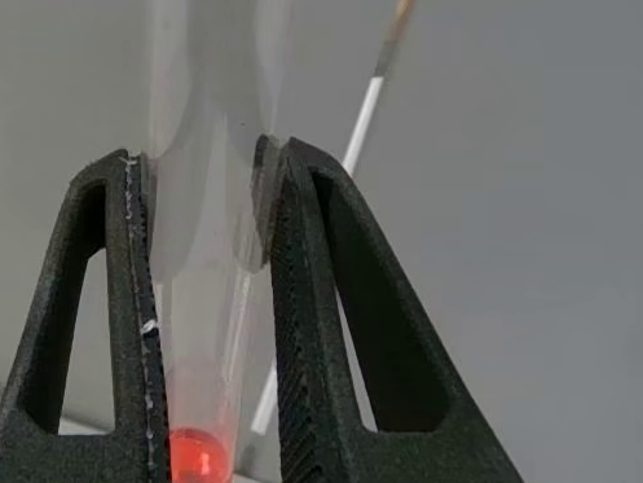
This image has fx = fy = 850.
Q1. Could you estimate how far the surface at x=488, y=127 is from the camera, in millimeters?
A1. ~397 mm

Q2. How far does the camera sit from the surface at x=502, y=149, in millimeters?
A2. ~403 mm

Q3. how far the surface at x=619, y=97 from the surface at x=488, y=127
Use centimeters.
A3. ~5.2 cm

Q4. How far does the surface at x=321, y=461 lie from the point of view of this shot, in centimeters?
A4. ~9.1 cm

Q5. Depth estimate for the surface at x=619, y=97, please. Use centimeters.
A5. ~38.4 cm

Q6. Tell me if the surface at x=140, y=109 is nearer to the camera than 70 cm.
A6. yes

